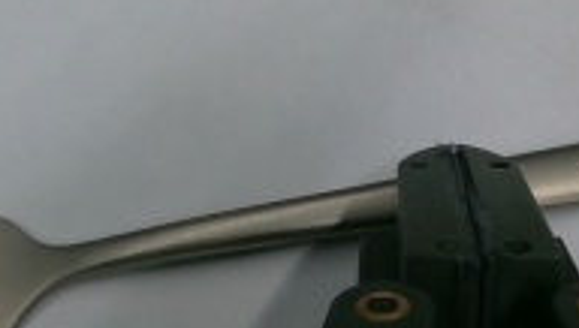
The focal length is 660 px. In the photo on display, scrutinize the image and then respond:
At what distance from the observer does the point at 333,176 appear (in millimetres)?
116

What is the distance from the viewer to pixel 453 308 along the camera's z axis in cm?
7.4

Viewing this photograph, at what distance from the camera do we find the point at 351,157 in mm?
118

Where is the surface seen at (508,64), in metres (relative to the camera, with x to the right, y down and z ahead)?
(0.043, -0.020, 0.124)

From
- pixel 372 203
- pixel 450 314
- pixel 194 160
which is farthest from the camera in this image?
pixel 194 160

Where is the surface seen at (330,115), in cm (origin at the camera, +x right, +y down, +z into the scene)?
(0.8, -0.9, 12.2)

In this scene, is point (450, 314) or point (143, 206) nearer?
point (450, 314)

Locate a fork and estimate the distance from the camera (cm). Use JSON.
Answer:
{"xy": [209, 236], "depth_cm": 11.3}

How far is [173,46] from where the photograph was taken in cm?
13.0

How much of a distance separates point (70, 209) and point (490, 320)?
7.5 cm

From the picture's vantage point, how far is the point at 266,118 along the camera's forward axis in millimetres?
122

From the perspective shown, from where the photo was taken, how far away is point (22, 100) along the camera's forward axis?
0.417ft

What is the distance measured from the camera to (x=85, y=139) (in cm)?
12.3

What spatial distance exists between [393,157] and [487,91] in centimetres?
2.3

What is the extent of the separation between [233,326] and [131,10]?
6.6cm

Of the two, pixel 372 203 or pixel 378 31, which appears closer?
pixel 372 203

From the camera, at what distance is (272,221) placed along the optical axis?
11.3cm

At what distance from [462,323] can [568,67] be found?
71mm
